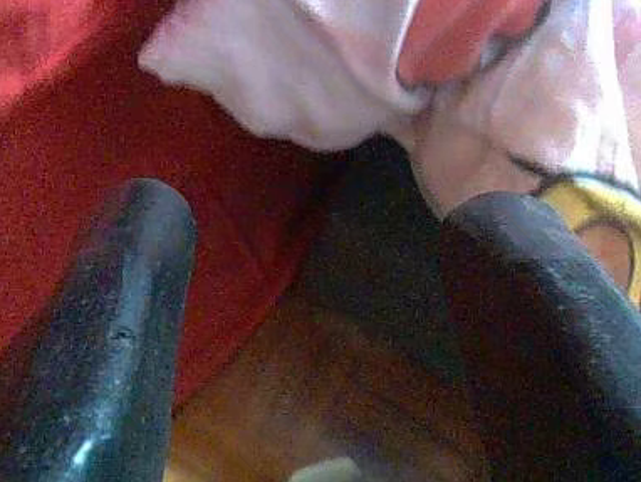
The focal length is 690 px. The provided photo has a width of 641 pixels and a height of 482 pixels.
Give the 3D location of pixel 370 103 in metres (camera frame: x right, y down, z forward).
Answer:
(0.018, -0.053, 0.257)

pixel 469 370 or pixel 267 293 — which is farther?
pixel 267 293

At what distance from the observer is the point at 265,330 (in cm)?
62.7

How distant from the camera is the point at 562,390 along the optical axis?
0.227ft

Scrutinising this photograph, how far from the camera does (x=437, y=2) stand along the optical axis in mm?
219

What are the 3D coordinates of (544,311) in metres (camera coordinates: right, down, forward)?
(0.023, 0.007, 0.074)

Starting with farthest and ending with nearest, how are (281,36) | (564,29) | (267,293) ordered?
(267,293), (564,29), (281,36)

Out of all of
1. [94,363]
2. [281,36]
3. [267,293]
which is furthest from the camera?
[267,293]

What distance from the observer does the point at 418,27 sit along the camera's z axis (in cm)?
22.6

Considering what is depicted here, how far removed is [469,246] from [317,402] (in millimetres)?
538

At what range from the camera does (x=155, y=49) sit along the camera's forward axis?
0.687 ft

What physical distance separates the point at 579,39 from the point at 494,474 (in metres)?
0.197

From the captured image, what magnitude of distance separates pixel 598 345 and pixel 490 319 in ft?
0.075

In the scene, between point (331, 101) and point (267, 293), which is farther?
point (267, 293)

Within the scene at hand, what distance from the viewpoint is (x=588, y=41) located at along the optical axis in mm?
242

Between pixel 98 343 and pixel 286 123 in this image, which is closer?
pixel 98 343

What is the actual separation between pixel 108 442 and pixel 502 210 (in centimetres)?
6.1

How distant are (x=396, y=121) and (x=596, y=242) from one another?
97 mm

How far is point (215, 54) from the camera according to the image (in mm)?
213

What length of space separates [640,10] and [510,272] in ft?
0.668

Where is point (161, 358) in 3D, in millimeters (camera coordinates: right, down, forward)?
(-17, 13, 73)

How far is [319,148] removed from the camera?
302mm

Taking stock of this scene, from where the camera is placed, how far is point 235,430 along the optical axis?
598mm
